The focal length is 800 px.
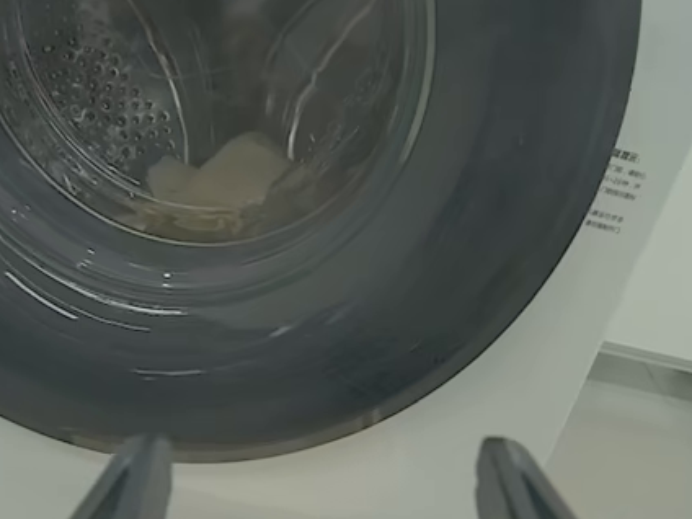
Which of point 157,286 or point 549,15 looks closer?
point 549,15

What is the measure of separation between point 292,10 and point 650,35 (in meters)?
0.184

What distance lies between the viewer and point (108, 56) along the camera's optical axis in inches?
18.29

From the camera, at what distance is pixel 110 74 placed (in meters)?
0.469

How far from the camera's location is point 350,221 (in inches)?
18.12

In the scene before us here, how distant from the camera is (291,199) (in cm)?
47.4

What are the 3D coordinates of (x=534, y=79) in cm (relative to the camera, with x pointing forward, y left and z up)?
(40.2, -9.2, 8.7)

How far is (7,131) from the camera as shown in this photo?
0.474 meters

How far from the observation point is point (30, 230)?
478mm

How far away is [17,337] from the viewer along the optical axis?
0.463 meters

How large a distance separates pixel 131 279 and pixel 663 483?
788 millimetres

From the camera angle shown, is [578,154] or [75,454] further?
[75,454]

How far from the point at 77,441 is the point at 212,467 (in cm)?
9.6

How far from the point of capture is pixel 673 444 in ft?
3.601

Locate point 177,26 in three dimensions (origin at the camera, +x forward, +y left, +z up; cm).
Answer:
(45.3, 9.3, 12.8)

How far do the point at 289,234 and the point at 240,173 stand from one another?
0.152 feet

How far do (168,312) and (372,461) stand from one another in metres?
0.169

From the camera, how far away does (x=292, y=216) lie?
47.4 centimetres

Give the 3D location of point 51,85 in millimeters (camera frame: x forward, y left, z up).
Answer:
(470, 171, 100)

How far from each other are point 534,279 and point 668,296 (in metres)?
0.817
